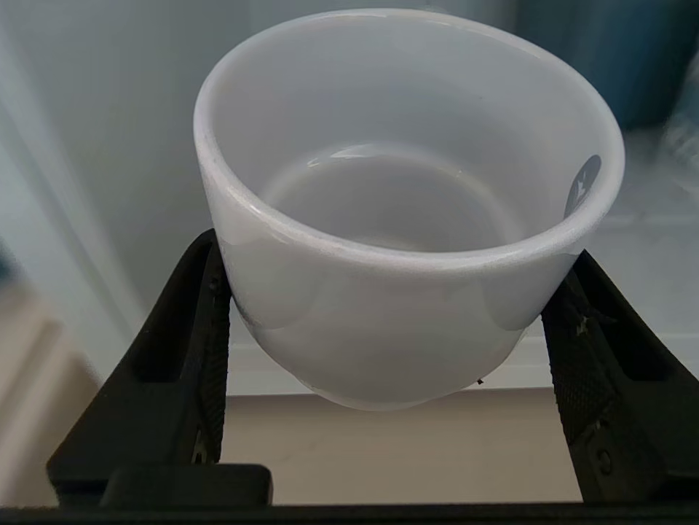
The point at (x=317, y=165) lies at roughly 13 centimeters from the camera.
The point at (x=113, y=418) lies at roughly 7 centimeters from the camera.
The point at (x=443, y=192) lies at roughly 13 centimeters from the camera.
